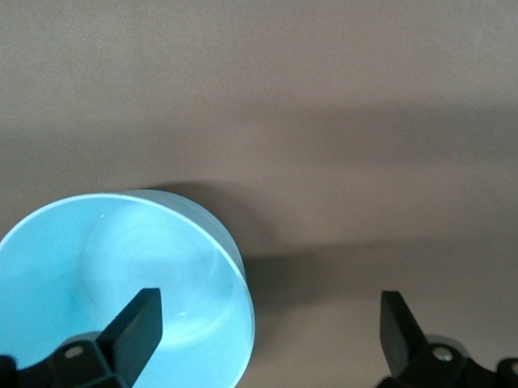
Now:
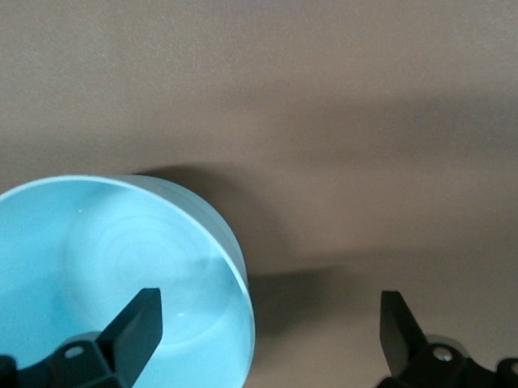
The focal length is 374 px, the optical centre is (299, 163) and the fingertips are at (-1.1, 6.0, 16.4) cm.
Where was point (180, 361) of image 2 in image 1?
[184, 353]
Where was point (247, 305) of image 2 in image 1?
[246, 305]
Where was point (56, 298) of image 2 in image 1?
[70, 294]
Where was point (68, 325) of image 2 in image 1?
[81, 318]
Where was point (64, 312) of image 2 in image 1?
[78, 306]
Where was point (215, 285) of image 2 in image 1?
[216, 286]
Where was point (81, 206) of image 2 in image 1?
[98, 216]
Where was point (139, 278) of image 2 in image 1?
[147, 278]
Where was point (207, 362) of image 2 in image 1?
[210, 353]
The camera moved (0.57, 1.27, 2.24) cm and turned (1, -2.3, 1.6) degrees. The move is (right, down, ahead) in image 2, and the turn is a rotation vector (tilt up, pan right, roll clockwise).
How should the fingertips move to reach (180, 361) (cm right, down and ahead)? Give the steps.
Match in image 1: (184, 353)
Lens distortion: small
Without the rotation = (184, 353) rotated by (-1, 2.3, -1.6) degrees = (205, 362)
Shift in x = 205 - 180 = 25 px
Pixels from centre = 205 - 299 = -94 px
Depth = (focal length * move right - pixels from centre * move ahead) / shift = (374 * 0.57 - (-94) * 2.24) / 25 = (213.18 - (-210.56)) / 25 = 423.74 / 25 = 16.9 cm
Right of the camera = (x - centre x) * depth / focal length = (180 - 299) * 16.9 / 374 = -5.4 cm
Down from the camera = (y - centre y) * depth / focal length = (361 - 163) * 16.9 / 374 = 8.9 cm
Offset = (right, down, depth) - fingertips = (-5.4, 8.9, 16.9) - (-1.1, 6.0, 16.4) = (-4.3, 2.9, 0.5) cm
Between the fingers? no
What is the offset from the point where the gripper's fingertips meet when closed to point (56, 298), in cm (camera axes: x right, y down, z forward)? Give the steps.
Match in image 1: (70, 294)
Lens distortion: small
Without the rotation = (70, 294) rotated by (-1, 2.3, -1.6) degrees = (93, 304)
Shift in x = 93 - 56 = 37 px
Pixels from centre = 93 - 299 = -206 px
Depth = (focal length * move right - pixels from centre * move ahead) / shift = (374 * 0.57 - (-206) * 2.24) / 37 = (213.18 - (-461.44)) / 37 = 674.62 / 37 = 18.2 cm
Right of the camera ~ -12.0 cm
Down from the camera ~ 6.7 cm
Offset = (right, down, depth) - fingertips = (-12.0, 6.7, 18.2) - (-1.1, 6.0, 16.4) = (-10.9, 0.7, 1.8) cm
Between the fingers? no
